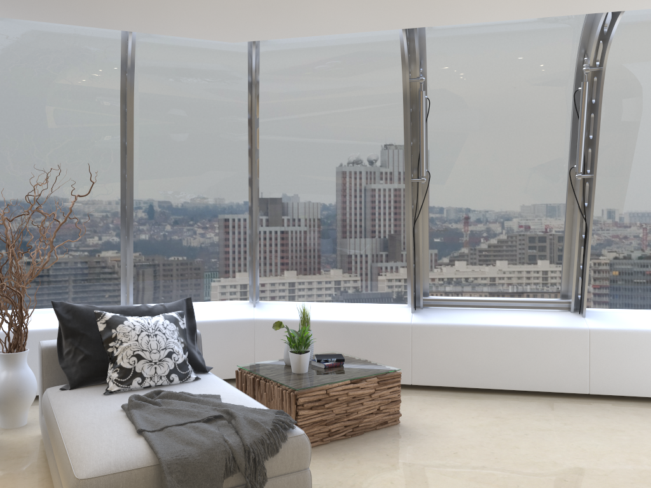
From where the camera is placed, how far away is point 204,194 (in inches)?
220

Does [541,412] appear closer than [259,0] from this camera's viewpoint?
No

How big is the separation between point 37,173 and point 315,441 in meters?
3.40

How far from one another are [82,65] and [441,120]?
3190 mm

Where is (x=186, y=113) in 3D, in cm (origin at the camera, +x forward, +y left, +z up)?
(530, 131, 123)

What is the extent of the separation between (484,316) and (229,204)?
2.71 metres

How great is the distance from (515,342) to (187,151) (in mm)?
3527

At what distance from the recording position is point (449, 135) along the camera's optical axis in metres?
5.19

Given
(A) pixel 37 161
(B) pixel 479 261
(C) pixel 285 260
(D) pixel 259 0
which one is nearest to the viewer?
(D) pixel 259 0

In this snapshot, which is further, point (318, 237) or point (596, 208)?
point (318, 237)

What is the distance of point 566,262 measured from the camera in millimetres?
5284

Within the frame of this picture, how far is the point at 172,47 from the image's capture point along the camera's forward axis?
491cm

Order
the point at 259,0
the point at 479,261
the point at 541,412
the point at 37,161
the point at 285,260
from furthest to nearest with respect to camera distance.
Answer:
the point at 285,260 → the point at 479,261 → the point at 37,161 → the point at 541,412 → the point at 259,0

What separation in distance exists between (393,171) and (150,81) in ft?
7.83

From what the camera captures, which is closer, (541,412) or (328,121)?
(541,412)

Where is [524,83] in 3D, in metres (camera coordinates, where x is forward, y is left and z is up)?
(4.92, -1.74, 1.40)

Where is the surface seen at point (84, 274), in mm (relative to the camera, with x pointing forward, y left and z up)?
(5445, 2330, -292)

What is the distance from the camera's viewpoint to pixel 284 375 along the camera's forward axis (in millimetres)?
4132

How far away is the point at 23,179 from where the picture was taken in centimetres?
502

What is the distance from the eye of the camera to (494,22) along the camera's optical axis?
4566 millimetres

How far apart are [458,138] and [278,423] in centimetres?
330

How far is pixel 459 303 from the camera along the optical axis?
548 cm

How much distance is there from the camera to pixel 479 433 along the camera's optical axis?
411 centimetres
